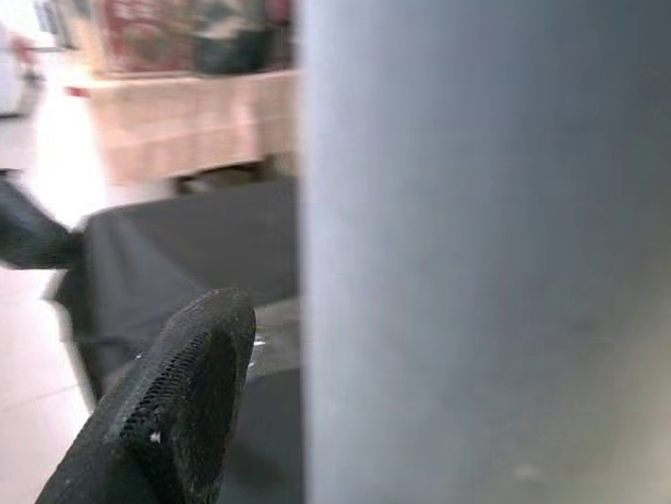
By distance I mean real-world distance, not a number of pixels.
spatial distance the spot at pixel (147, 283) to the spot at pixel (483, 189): 31.1cm
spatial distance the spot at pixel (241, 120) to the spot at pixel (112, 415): 88.2cm
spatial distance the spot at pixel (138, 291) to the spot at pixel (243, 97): 65.3cm
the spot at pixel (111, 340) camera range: 27.2cm
